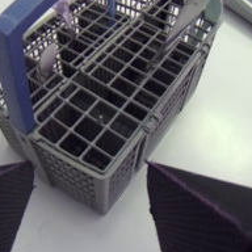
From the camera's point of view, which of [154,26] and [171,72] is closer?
[171,72]

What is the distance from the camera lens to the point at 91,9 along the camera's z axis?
0.934 ft

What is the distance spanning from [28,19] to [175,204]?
0.122 metres

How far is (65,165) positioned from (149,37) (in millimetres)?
139

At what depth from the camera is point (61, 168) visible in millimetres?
231

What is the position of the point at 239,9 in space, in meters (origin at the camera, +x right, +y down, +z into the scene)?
(0.206, -0.200, 0.473)

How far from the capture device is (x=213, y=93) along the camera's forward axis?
390 millimetres

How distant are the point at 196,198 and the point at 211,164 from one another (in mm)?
284

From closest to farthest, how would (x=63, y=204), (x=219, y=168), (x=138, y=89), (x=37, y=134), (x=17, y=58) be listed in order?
(x=17, y=58) → (x=37, y=134) → (x=138, y=89) → (x=63, y=204) → (x=219, y=168)

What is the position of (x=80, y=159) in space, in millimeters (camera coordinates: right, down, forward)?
(-31, 24, 205)

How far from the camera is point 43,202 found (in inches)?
11.83

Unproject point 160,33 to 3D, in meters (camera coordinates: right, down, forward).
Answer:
(0.034, -0.087, 0.270)

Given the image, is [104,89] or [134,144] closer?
[134,144]

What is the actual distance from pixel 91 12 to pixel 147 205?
0.684 feet

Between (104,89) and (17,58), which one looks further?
(104,89)

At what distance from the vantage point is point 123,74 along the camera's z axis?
0.245 m

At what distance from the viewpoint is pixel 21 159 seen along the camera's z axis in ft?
1.065

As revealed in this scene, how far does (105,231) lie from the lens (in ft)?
0.952

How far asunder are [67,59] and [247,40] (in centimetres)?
33.4

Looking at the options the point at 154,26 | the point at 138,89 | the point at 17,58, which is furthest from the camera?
the point at 154,26

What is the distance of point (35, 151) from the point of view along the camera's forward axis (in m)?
0.230

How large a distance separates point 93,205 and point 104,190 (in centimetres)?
6.7

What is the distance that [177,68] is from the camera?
0.254 m
